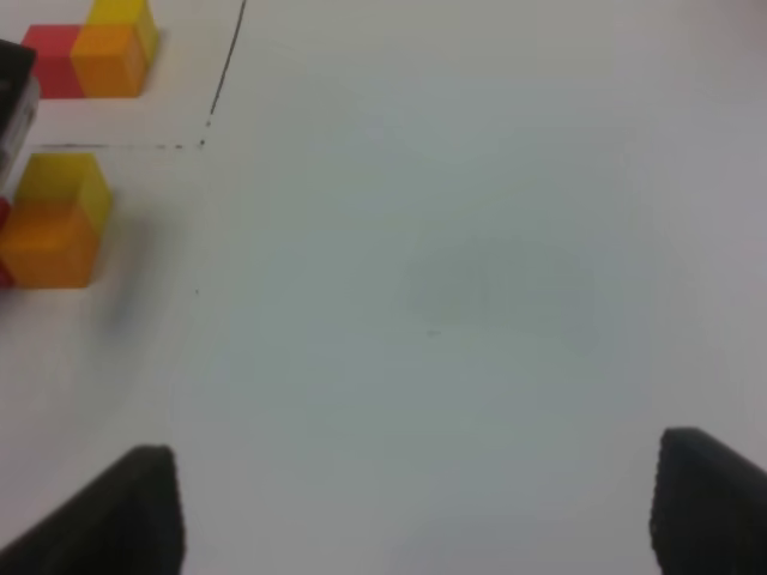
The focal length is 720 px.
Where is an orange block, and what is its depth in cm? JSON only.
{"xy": [108, 56], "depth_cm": 52.6}
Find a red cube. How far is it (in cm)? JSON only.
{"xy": [52, 41], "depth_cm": 53.5}
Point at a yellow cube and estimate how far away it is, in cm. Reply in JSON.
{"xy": [56, 179], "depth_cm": 45.8}
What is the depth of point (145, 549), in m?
0.104
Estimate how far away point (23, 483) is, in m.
0.377
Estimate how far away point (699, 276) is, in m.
0.447
